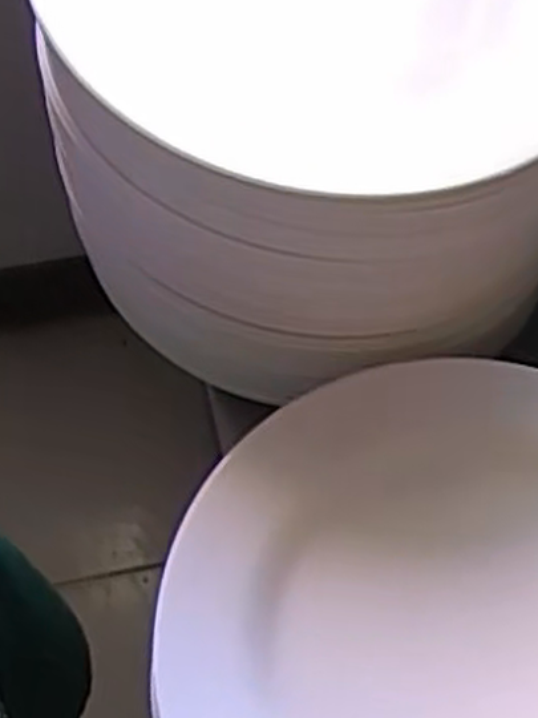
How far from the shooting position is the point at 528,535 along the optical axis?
1.404 feet

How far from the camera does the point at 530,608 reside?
41.7 centimetres

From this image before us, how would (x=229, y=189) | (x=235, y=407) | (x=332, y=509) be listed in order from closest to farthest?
(x=229, y=189), (x=332, y=509), (x=235, y=407)

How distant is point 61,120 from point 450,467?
0.699 ft

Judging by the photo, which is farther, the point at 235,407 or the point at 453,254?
the point at 235,407

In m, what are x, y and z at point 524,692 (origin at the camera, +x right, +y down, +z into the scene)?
(0.101, 0.131, 0.402)

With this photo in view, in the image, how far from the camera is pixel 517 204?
1.315 feet

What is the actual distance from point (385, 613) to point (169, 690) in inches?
3.73

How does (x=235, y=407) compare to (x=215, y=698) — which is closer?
(x=215, y=698)

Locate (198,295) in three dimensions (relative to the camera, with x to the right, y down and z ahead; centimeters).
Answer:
(-3.0, -2.6, 44.4)

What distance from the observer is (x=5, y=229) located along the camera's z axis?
125.5 centimetres

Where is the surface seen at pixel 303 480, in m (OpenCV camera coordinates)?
(0.014, 0.051, 0.428)

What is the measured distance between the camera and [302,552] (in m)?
0.419

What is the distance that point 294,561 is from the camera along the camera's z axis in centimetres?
41.7

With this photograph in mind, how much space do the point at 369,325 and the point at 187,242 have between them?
84 millimetres

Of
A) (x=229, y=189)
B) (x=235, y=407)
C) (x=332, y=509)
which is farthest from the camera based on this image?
(x=235, y=407)

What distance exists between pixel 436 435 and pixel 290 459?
63 millimetres

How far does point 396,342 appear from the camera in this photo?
1.494 ft

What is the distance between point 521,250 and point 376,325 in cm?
6.6

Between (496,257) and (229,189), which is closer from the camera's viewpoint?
(229,189)

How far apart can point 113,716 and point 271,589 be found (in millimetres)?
1054

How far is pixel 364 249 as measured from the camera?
15.75 inches

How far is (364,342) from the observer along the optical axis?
1.485 feet
